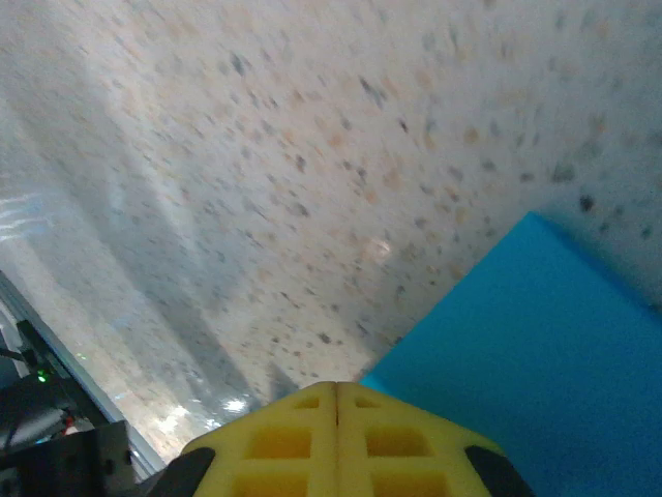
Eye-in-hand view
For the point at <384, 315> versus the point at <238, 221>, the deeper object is the point at <238, 221>.
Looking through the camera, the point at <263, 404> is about 15.0 centimetres away.
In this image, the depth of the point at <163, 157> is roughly 13.7 centimetres.
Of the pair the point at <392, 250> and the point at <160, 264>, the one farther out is the point at <160, 264>.
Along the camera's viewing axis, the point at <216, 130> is 11.3 centimetres out.
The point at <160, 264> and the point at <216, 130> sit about 7.7 centimetres from each other.
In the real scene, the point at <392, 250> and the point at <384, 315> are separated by 1.7 centimetres, point to point.
